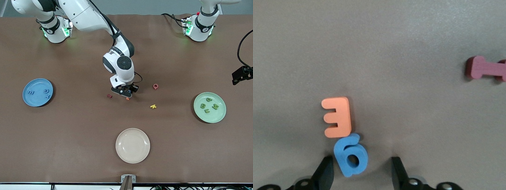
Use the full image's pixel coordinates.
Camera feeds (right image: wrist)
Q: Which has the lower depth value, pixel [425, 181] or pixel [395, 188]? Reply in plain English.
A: Of pixel [425, 181] and pixel [395, 188], the one in front from the camera's view is pixel [395, 188].
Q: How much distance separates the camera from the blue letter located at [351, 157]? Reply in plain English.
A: The blue letter located at [351, 157] lies at roughly 15.0 cm from the camera.
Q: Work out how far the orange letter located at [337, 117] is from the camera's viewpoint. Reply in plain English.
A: The orange letter located at [337, 117] lies at roughly 14.0 cm from the camera.
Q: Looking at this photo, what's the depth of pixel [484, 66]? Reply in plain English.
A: As far as I can tell, pixel [484, 66] is 13.5 cm from the camera.
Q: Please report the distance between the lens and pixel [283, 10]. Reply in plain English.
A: Measured from the camera, pixel [283, 10] is 13.8 cm away.
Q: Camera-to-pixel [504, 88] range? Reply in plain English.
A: Pixel [504, 88] has a depth from the camera of 14.5 cm.
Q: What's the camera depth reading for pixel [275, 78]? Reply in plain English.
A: The estimated depth of pixel [275, 78] from the camera is 14.4 cm.
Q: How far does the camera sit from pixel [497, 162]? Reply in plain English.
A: The image puts pixel [497, 162] at a depth of 15.2 cm.
